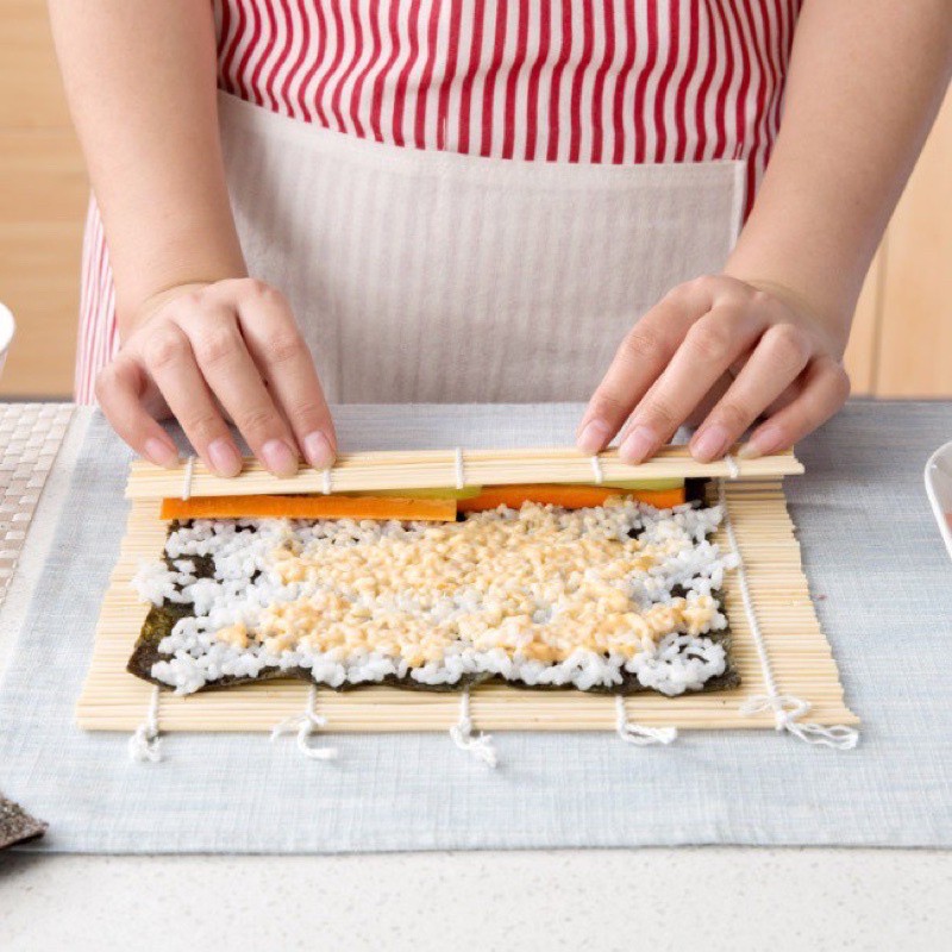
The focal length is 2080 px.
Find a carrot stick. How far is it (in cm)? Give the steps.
Position in the image: (311, 507)
Edge pixels: (163, 507), (453, 509)
Size in pixels = √((453 - 163)² + (509 - 507)²) = 290 px
Physical size ≈ 10.9 cm
Depth = focal length × physical size / size in pixels = 2080 × 10.9 / 290 = 78.2 cm
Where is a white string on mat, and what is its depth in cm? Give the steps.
Position in the image: (772, 694)
Edge pixels: (718, 484), (815, 744)
Size in pixels = √((815 - 718)² + (744 - 484)²) = 278 px
Physical size ≈ 9.0 cm
Depth = focal length × physical size / size in pixels = 2080 × 9.0 / 278 = 67.3 cm
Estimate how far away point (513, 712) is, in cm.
67.9
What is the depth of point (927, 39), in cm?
94.0
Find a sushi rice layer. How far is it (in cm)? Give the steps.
Position in the image: (449, 599)
Edge pixels: (144, 599), (715, 594)
Size in pixels = √((715 - 144)² + (599 - 594)²) = 571 px
Physical size ≈ 19.9 cm
Depth = focal length × physical size / size in pixels = 2080 × 19.9 / 571 = 72.5 cm
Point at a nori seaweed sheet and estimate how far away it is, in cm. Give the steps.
Position in the image: (202, 565)
Edge pixels: (136, 646), (731, 651)
Size in pixels = √((731 - 136)² + (651 - 646)²) = 595 px
Physical size ≈ 20.2 cm
Depth = focal length × physical size / size in pixels = 2080 × 20.2 / 595 = 70.6 cm
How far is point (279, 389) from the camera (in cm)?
81.8
